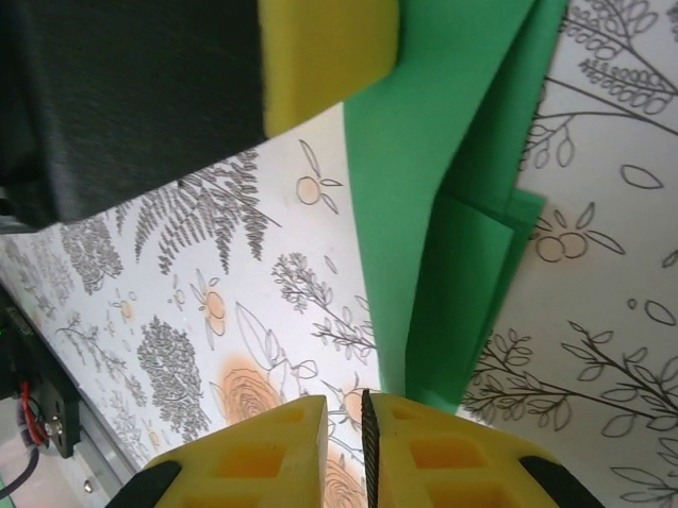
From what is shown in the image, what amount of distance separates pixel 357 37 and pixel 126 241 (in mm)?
161

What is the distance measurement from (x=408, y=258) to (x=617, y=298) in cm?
4.1

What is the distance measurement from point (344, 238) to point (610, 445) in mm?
73

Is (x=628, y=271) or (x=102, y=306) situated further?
(x=102, y=306)

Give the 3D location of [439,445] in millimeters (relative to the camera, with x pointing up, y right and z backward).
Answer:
(-33, 17, -71)

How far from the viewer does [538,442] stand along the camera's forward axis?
8.9 cm

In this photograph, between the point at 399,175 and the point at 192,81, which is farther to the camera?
the point at 399,175

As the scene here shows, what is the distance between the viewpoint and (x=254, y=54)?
0.199ft

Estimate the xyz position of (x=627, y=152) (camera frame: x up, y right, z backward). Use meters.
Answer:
(0.017, 0.049, -0.069)

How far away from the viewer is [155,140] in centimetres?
6.2

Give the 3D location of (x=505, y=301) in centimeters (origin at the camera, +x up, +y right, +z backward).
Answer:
(-1.0, 3.5, -8.7)

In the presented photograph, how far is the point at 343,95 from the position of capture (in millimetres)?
75

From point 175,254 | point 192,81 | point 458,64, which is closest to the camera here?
point 192,81

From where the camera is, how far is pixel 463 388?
0.096m

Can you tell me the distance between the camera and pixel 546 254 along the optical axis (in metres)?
0.080

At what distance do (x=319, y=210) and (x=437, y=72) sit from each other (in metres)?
0.047

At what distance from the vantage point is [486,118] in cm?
8.0

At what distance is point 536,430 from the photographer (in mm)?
88

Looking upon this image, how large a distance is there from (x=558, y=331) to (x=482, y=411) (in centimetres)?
2.8

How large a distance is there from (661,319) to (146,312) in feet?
0.637

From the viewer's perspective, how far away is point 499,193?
0.082 metres

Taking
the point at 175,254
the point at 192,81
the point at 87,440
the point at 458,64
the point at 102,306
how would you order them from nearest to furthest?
the point at 192,81, the point at 458,64, the point at 175,254, the point at 102,306, the point at 87,440

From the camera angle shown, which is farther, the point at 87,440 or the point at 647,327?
the point at 87,440
